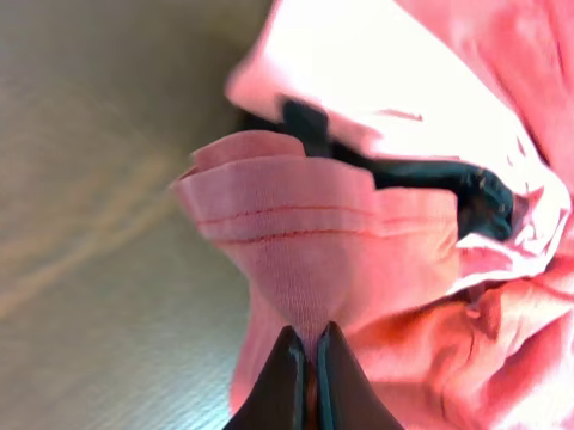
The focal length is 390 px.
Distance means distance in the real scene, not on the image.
Straight-line distance, the spot at pixel x=142, y=135 to the spot at pixel x=63, y=61? -> 8.1cm
camera to the spot at pixel x=142, y=135 distance pls -> 29.1cm
The spot at pixel x=263, y=387 and the spot at pixel x=158, y=350: which is further from the camera? -> The spot at pixel x=158, y=350
I'm wondering how far the spot at pixel x=73, y=234 is from the spot at pixel x=158, y=350. -> 10.1cm
I want to know how far the spot at pixel x=63, y=61 is from the camera. -> 29.4cm
